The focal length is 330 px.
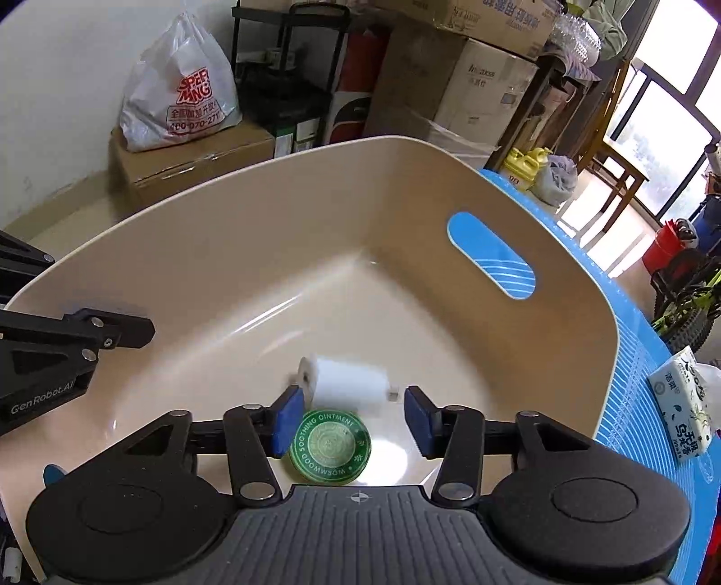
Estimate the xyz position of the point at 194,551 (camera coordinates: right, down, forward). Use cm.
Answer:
(-2.6, 3.6, 3.8)

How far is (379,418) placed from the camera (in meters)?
0.22

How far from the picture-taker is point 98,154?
71.5cm

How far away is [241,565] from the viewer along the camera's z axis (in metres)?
0.04

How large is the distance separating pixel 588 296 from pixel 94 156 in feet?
3.94

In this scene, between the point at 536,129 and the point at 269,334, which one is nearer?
the point at 269,334

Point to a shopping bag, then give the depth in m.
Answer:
(180,90), 0.596 m

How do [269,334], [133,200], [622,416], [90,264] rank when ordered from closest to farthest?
[90,264], [269,334], [622,416], [133,200]

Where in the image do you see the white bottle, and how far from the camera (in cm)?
(347, 380), 19.2 cm

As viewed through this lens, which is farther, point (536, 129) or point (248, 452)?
point (536, 129)

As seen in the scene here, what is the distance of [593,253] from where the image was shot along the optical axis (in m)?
1.33

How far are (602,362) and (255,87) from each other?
1.02 meters

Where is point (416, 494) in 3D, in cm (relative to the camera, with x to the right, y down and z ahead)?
(1.1, 3.4, 5.7)

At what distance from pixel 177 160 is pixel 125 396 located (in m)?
0.70

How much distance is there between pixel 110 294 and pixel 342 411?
0.478 feet

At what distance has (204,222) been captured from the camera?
0.15m

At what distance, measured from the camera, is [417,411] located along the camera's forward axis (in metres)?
0.11

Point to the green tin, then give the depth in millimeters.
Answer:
(331, 452), 183 millimeters

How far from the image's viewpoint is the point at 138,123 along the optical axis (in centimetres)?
61.4

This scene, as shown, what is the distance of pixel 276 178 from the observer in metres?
0.17
